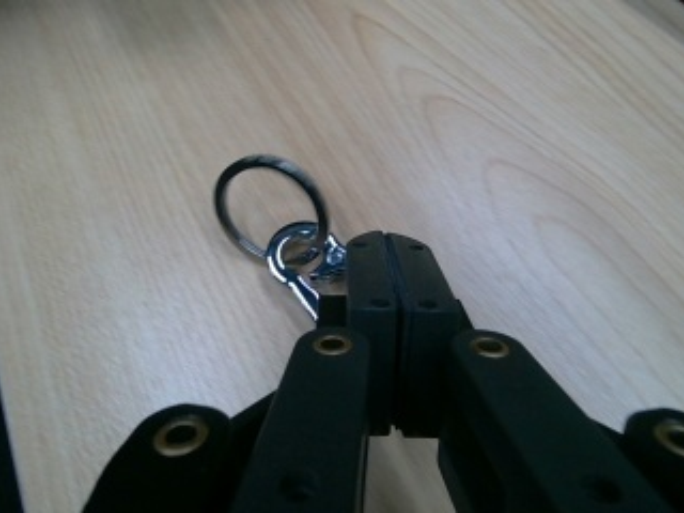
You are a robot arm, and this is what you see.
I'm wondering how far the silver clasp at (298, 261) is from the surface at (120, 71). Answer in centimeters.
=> 11.0
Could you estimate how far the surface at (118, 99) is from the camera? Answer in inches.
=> 6.0
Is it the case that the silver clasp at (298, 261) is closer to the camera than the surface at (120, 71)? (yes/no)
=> Yes
